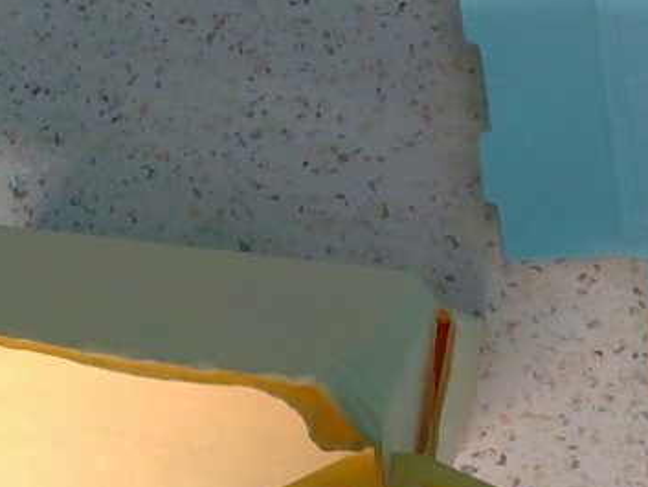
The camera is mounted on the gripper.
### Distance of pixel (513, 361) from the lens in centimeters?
20.2cm

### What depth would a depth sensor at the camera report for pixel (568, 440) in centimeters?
19.7cm

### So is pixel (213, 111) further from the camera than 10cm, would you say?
yes

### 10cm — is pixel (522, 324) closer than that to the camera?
no

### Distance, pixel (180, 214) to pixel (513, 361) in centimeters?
11.1cm

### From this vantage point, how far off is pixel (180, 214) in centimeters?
23.1cm

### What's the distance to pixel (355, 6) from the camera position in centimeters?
22.2cm

